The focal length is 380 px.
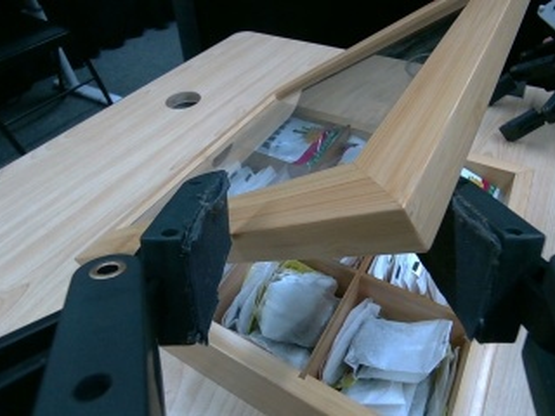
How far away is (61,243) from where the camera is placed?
36.3 cm

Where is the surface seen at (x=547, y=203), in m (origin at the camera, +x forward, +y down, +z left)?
(0.342, -0.004, -0.258)

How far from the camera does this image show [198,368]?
0.831ft

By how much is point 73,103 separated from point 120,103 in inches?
65.98

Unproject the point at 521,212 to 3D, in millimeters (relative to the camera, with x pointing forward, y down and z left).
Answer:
(243, 3, -164)

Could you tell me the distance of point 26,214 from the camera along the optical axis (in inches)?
15.57

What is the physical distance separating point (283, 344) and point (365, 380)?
51 mm

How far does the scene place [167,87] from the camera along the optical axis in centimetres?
56.9

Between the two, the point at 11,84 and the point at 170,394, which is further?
the point at 11,84

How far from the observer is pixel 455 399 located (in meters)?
0.169

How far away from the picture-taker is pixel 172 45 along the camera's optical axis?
7.788 feet

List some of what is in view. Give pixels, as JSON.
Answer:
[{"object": "lid", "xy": [384, 174]}]

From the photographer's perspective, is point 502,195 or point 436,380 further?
point 502,195

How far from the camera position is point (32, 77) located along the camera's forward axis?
205.2cm

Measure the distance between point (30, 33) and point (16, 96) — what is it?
2.255 feet

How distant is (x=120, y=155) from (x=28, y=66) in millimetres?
2049

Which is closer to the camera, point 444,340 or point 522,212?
point 444,340

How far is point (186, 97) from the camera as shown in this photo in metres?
0.543
